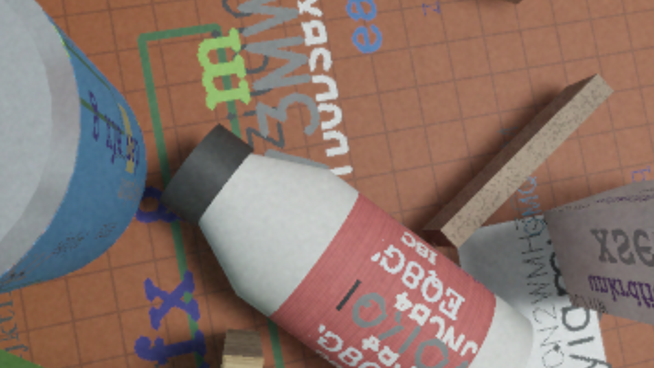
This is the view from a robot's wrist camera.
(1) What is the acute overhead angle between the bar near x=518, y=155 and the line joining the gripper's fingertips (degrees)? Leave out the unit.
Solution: 43
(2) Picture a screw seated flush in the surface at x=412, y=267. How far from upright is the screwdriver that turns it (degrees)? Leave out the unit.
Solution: 34
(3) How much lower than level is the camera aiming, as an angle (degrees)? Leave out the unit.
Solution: 83
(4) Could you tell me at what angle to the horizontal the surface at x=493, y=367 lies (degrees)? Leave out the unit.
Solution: 8
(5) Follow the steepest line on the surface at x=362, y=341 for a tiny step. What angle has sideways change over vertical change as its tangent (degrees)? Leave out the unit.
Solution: 58
